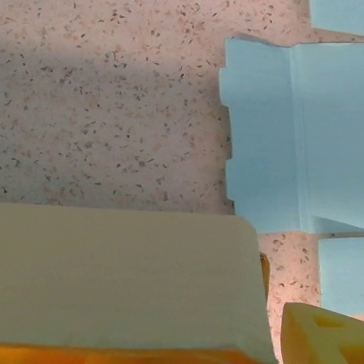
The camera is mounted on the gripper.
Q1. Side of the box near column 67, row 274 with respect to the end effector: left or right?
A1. left

